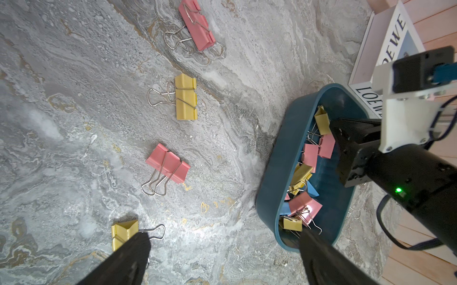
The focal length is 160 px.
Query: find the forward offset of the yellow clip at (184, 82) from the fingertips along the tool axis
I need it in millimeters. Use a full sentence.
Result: The forward distance from the fingertips along the gripper's pointing direction to the yellow clip at (184, 82) is 139 mm.
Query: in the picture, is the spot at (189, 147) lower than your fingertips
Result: Nope.
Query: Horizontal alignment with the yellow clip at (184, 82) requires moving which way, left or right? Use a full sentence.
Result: With respect to the fingers, the yellow clip at (184, 82) is located on the left.
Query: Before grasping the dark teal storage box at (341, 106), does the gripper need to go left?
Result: Nope.
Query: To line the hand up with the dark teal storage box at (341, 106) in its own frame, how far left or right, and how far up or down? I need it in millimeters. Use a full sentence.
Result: Move the gripper 204 mm to the right and 21 mm up.
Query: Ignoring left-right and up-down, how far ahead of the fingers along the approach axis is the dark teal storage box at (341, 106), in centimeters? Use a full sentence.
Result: Moving straight along its axis, the tool tip reaches the level of the dark teal storage box at (341, 106) after 21.3 cm.
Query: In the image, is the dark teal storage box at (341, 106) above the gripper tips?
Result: Yep.
